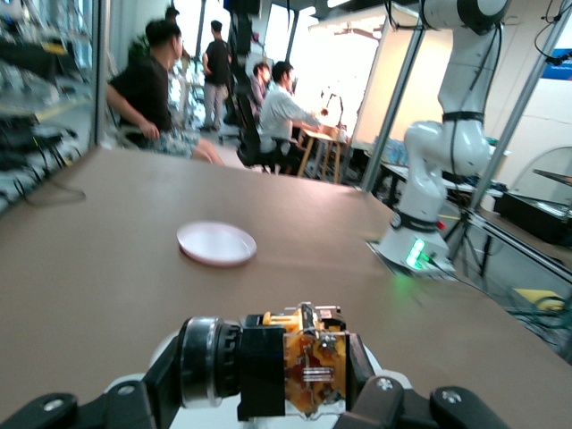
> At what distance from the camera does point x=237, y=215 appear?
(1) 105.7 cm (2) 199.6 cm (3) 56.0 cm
(1)
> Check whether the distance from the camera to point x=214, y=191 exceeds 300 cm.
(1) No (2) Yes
(1)
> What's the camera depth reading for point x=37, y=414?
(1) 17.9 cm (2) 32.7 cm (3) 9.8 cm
(3)
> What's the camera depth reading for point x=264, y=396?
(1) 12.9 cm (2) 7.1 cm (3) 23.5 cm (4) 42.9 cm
(1)
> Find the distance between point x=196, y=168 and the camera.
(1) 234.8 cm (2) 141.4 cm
(2)
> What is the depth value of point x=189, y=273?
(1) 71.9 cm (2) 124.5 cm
(1)
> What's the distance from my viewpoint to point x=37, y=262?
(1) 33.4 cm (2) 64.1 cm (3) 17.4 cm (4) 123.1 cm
(2)
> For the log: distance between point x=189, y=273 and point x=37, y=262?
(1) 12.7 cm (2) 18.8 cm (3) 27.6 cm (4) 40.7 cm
(3)
